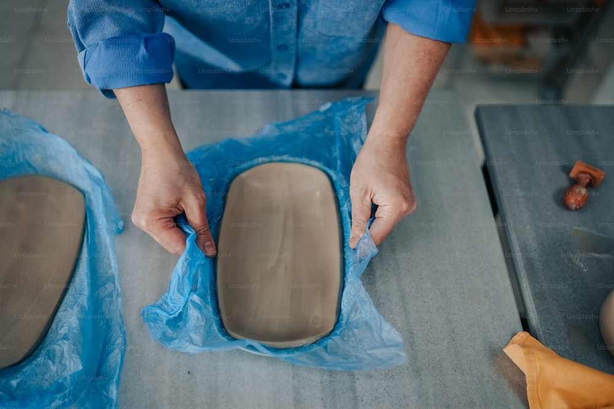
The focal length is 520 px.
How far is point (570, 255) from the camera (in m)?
0.624
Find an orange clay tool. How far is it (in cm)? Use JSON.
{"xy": [582, 183], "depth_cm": 66.2}
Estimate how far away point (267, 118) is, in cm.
72.2
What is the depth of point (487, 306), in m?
0.600
